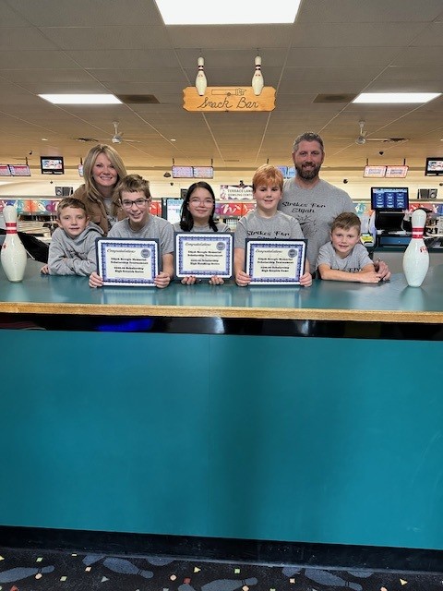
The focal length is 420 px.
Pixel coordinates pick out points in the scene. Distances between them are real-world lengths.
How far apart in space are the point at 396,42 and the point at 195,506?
4002 mm

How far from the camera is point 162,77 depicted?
15.3ft

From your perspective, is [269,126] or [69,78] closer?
[69,78]

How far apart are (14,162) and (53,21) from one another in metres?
11.6

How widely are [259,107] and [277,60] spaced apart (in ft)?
3.67

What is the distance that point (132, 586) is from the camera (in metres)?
1.53

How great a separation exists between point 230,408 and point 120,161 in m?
1.57

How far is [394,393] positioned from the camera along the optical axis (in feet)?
4.95

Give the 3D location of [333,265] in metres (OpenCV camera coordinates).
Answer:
(0.55, -0.15, 2.05)

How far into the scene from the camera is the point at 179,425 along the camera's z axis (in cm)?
158

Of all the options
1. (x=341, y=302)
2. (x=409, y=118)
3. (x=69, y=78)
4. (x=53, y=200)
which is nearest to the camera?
(x=341, y=302)

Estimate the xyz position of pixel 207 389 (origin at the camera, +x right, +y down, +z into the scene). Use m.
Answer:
(-0.05, 0.35, 1.55)

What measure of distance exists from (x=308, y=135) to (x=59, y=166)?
1050 cm

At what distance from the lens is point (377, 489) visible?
1.59m

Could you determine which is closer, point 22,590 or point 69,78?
point 22,590

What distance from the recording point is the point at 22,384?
1.58 meters

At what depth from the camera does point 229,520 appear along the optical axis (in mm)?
1652

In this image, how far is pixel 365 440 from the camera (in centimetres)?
156

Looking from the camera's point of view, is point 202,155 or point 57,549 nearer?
point 57,549

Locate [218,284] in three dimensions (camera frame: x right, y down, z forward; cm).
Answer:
(-1, -4, 176)

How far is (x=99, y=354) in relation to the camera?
1.53 metres

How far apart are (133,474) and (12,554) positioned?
1.96 feet

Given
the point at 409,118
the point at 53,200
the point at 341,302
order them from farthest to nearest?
the point at 53,200 → the point at 409,118 → the point at 341,302
